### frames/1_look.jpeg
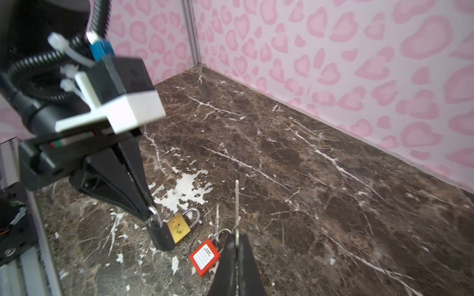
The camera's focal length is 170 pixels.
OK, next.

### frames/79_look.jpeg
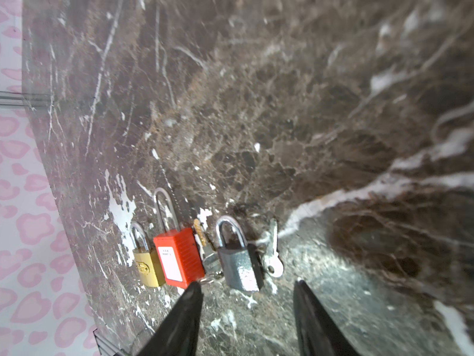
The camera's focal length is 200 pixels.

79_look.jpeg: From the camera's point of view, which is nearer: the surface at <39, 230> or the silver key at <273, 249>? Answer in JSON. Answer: {"value": "silver key at <273, 249>"}
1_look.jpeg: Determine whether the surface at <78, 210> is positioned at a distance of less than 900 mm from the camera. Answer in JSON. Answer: {"value": true}
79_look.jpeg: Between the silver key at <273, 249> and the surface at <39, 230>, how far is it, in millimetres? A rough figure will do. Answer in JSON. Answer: {"value_mm": 818}
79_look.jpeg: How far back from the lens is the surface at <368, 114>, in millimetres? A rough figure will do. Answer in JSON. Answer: {"value_mm": 83}
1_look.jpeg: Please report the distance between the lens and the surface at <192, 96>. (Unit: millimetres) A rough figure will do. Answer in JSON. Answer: {"value_mm": 660}
